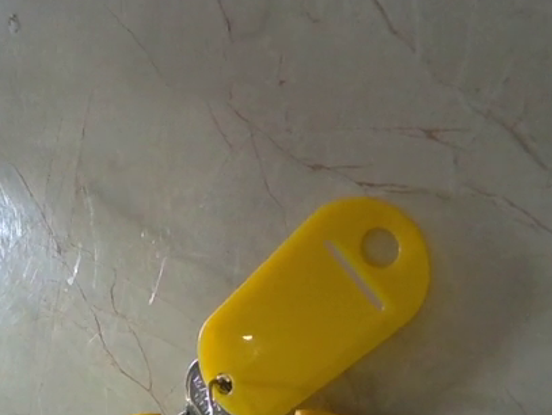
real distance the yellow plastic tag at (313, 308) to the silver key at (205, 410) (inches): 1.5
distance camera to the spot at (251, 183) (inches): 3.7
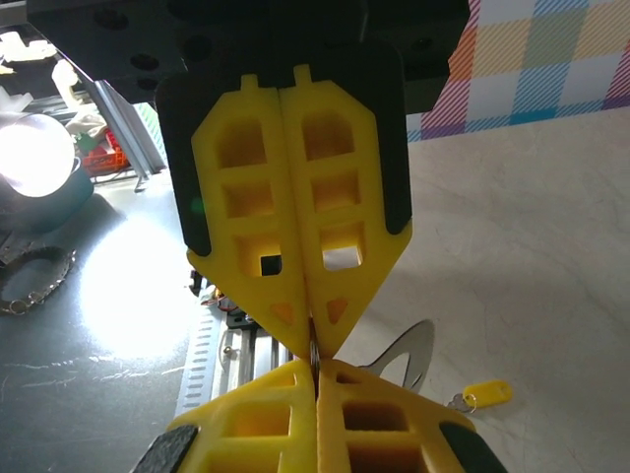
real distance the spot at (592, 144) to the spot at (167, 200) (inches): 29.1
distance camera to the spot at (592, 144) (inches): 24.8
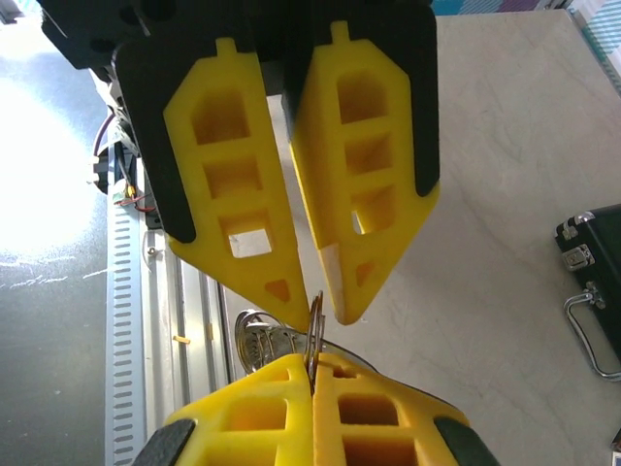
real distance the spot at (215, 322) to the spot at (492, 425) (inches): 13.5
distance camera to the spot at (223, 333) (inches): 17.7
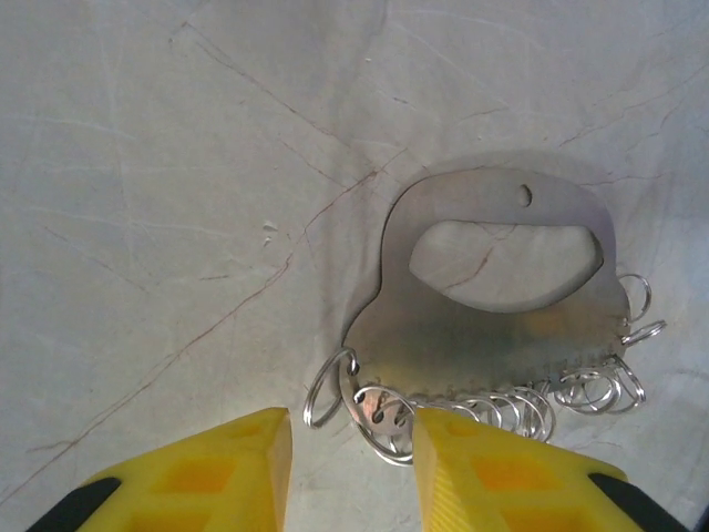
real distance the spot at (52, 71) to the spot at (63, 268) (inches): 1.5
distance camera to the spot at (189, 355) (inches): 4.0
